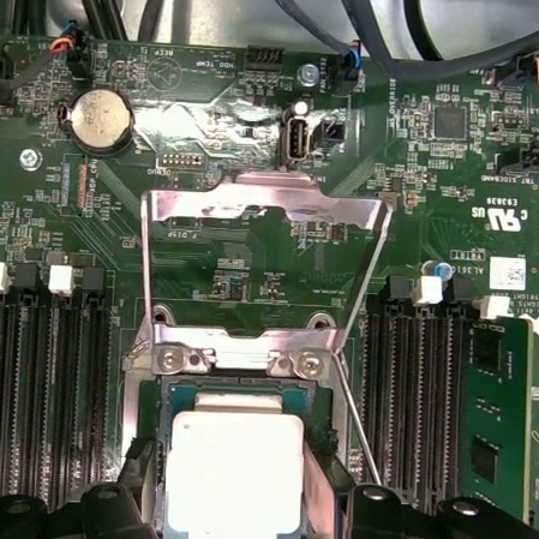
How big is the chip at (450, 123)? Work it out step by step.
True size ≈ 1.2 cm
Endpoints: (433, 123), (466, 123)
Apparent size = 466 - 433 = 33 px
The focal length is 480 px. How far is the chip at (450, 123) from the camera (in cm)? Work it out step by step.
Depth = focal length · true size / apparent size = 480 · 1.2 / 33 = 17.5 cm
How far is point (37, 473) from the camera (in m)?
0.157
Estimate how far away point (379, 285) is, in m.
0.166
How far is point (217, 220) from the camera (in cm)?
16.5
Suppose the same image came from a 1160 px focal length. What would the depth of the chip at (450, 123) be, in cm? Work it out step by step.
Depth = focal length · true size / apparent size = 1160 · 1.2 / 33 = 42.2 cm
